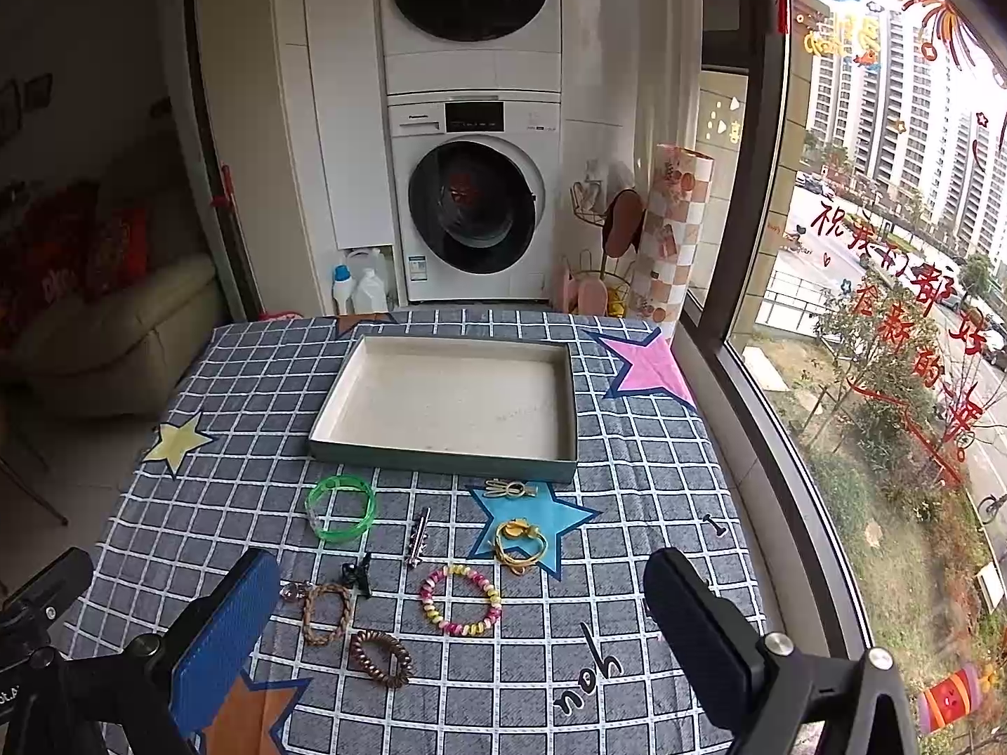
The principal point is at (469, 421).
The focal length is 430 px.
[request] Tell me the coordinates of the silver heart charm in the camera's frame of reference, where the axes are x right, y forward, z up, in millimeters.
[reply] (-153, 363, -149)
